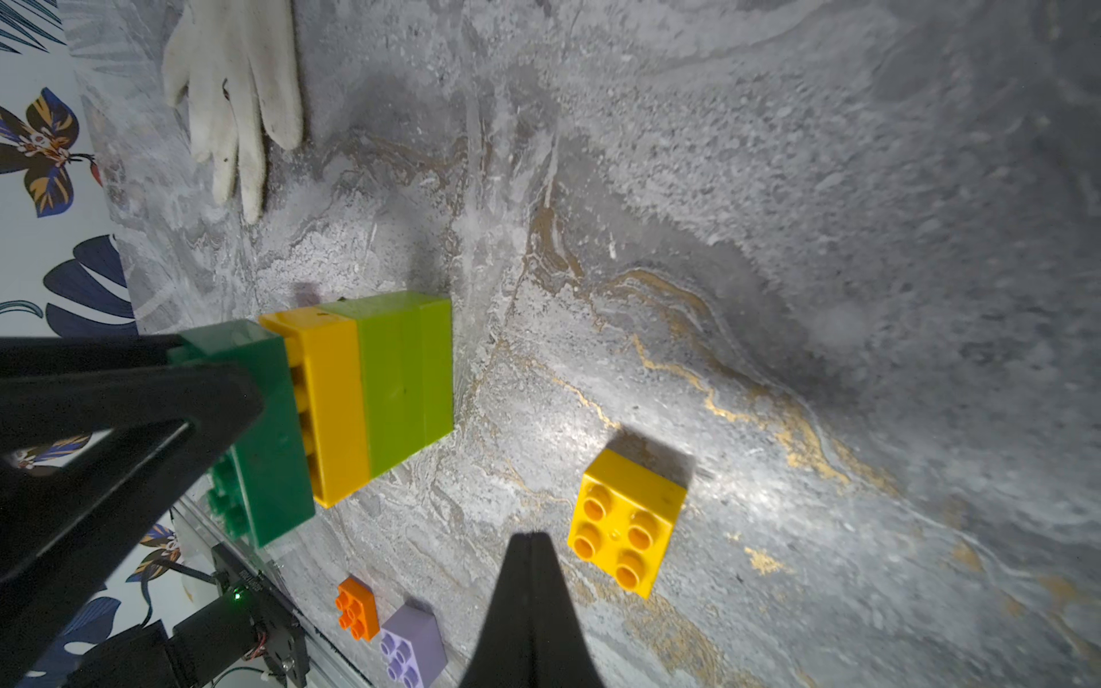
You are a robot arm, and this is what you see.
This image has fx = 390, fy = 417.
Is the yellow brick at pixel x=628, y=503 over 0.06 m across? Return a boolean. False
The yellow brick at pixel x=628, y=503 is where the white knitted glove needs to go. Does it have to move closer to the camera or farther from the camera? Closer
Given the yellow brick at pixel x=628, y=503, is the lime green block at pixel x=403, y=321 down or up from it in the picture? Up
